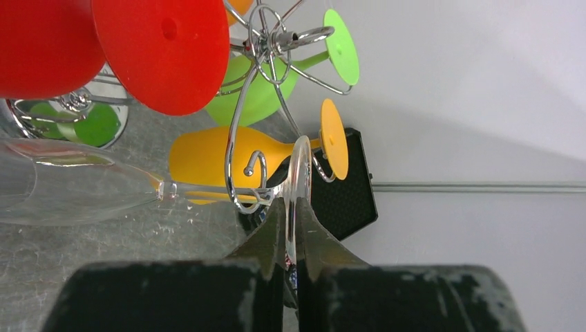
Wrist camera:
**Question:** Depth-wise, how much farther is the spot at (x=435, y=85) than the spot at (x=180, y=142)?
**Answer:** about 35.2 centimeters

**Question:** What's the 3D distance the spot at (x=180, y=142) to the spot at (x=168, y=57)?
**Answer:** about 19.3 centimeters

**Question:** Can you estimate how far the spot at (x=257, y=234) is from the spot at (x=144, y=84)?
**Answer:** about 8.0 centimeters

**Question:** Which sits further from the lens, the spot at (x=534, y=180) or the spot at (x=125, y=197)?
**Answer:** the spot at (x=534, y=180)

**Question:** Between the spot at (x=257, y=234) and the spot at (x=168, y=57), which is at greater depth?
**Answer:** the spot at (x=168, y=57)

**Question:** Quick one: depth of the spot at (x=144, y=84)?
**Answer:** about 12.3 centimeters

